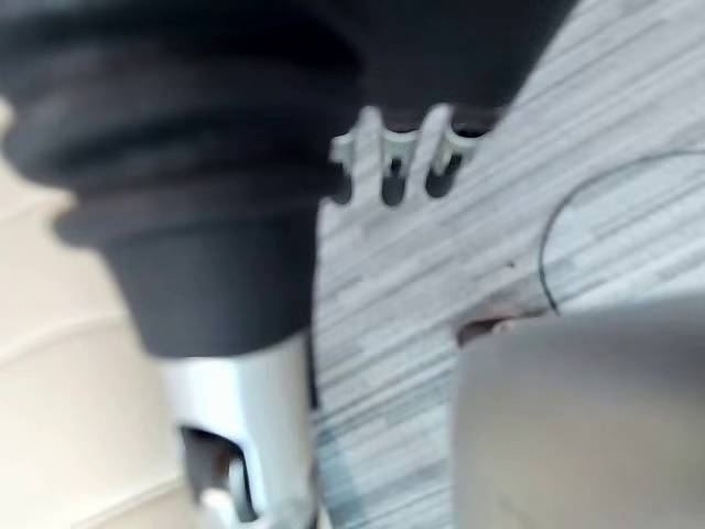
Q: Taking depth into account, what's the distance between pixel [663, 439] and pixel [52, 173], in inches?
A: About 5.5 in
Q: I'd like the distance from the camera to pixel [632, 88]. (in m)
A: About 0.504 m
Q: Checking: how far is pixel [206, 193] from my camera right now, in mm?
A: About 49 mm
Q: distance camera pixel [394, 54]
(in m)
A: About 0.062 m
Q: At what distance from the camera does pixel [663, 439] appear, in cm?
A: About 8.1 cm
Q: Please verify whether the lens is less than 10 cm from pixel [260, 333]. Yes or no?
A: Yes
